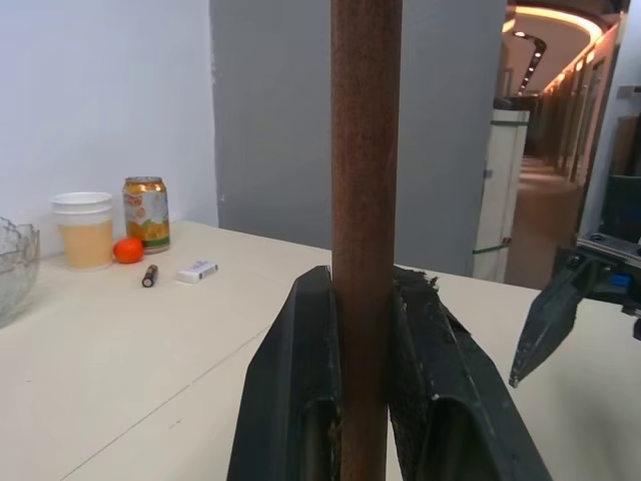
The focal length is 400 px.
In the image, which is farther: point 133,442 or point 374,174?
point 133,442

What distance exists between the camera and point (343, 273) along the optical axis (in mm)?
78

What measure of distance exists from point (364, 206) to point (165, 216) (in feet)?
2.114

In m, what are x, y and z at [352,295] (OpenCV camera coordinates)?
(0.006, 0.010, 0.078)

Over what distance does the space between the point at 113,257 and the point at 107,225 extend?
0.051m

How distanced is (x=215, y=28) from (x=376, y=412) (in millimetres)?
920

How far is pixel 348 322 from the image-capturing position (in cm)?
7.9

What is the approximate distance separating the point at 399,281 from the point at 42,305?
1.691 feet

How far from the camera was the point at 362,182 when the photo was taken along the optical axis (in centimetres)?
7.3

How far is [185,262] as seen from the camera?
62.1 cm

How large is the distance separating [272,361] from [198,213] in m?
0.872

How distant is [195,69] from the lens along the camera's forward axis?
0.821m

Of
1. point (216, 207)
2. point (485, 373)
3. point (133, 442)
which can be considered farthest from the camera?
point (216, 207)

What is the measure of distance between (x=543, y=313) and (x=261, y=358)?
149mm

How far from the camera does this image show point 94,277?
0.552 meters

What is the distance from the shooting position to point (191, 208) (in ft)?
2.853

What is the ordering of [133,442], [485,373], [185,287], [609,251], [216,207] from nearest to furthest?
[485,373], [609,251], [133,442], [185,287], [216,207]

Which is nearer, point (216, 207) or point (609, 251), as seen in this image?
point (609, 251)

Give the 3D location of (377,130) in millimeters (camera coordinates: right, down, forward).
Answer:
(10, -20, 71)

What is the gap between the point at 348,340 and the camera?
0.262 ft

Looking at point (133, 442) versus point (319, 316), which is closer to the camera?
point (319, 316)

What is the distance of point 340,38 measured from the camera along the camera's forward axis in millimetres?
71

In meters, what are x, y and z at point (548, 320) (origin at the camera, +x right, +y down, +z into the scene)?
(0.095, 0.031, 0.166)
